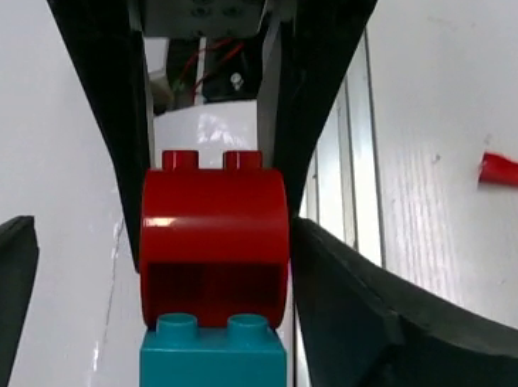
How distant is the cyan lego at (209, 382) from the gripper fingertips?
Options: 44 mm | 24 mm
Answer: 44 mm
